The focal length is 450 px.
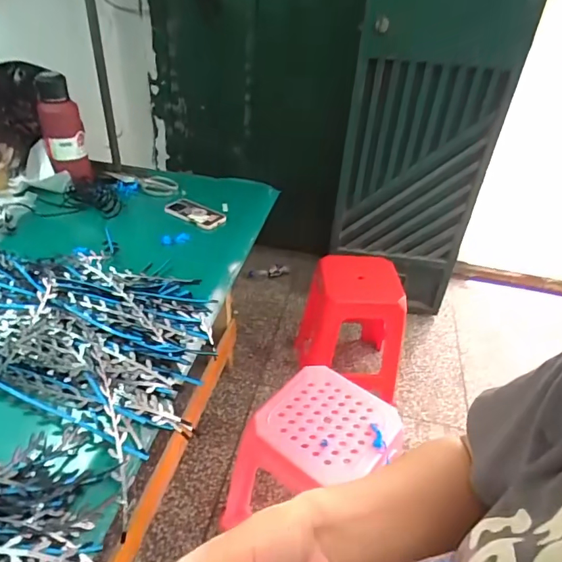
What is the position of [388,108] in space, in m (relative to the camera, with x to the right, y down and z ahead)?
(0.435, -0.699, 1.845)

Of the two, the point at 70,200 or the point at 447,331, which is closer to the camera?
the point at 70,200

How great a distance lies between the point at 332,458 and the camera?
0.964 m

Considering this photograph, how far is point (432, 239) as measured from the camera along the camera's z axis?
1868 millimetres

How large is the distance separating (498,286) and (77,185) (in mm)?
1936

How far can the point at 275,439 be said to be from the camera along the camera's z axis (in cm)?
98.5

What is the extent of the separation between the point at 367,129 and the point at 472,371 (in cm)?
110.7

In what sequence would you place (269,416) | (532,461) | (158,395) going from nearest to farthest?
(532,461)
(158,395)
(269,416)

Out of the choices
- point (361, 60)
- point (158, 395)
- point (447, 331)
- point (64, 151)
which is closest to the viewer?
point (158, 395)

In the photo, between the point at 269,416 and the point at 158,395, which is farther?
the point at 269,416

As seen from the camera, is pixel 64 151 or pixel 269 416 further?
pixel 64 151

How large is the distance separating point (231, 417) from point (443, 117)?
55.43 inches

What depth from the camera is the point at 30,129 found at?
46.92 inches

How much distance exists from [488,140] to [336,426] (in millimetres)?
1217

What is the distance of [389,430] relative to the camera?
3.348 ft

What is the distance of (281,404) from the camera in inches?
41.81

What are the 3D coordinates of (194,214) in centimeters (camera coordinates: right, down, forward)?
(-21.9, -16.7, 114.3)

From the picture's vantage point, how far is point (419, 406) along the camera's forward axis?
5.394 feet

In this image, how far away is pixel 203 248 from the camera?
3.852 ft

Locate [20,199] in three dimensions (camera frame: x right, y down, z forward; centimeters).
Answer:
(-66.1, -20.6, 114.3)

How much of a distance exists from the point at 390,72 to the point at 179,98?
0.905 m

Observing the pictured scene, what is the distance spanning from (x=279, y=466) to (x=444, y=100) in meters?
1.491

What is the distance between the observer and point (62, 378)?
705mm
